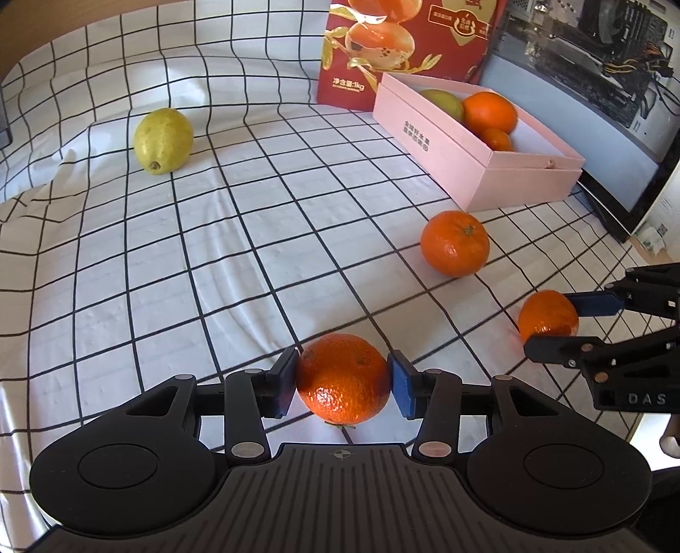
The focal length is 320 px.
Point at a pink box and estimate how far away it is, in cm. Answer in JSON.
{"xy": [480, 170], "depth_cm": 24.2}
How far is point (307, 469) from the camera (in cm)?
5.5
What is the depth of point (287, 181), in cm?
26.6
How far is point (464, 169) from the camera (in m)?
0.259
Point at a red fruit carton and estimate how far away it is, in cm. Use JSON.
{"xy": [403, 47], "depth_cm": 30.9}
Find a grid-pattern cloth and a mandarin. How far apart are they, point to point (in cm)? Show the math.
Grid-pattern cloth: at (212, 255), depth ≈ 20.7 cm
Mandarin: at (342, 379), depth ≈ 12.4 cm
Gap in the image plane ≈ 10.5 cm
Depth gap = 20.7 − 12.4 = 8.3 cm
Distance = √(gap in the image plane² + depth gap²) = √(10.5² + 8.3²) = 13.4 cm
